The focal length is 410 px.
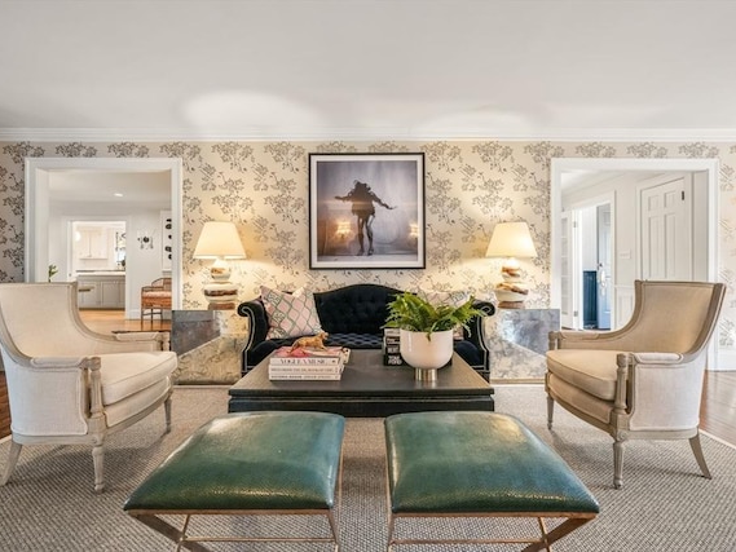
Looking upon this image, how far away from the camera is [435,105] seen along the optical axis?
3403 mm

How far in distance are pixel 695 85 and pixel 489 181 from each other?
5.47ft

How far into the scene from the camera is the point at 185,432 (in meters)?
2.45

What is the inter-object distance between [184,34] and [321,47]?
2.64 feet

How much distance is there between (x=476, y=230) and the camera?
399 cm

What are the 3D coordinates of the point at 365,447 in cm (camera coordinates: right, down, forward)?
(-1, 93, 220)

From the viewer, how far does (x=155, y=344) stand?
2433mm

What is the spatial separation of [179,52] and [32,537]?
262 cm

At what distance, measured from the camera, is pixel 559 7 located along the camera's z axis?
2166 mm

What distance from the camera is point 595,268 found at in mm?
7104

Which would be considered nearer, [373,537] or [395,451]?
[395,451]

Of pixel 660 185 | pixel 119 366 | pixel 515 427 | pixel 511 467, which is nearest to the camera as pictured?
pixel 511 467

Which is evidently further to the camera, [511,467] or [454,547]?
[454,547]

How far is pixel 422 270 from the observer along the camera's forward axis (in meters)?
4.00

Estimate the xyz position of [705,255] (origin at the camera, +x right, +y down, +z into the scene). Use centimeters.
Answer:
(333, -20, 396)

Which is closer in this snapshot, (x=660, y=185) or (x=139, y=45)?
(x=139, y=45)

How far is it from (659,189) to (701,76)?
6.72 feet

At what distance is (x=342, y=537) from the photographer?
146cm

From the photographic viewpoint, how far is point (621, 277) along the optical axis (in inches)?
218

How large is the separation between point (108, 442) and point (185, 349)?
1379mm

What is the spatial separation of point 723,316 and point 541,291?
5.82ft

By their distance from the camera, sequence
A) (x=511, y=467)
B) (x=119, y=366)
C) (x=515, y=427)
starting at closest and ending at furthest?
1. (x=511, y=467)
2. (x=515, y=427)
3. (x=119, y=366)

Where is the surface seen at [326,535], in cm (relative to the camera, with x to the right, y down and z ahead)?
(-15, 95, 149)
